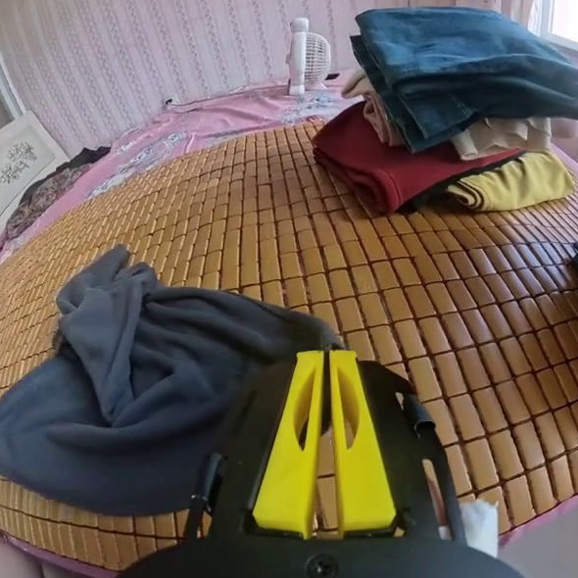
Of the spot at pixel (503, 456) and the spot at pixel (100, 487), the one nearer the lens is the spot at pixel (503, 456).
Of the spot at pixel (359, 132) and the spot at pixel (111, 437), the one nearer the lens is the spot at pixel (111, 437).
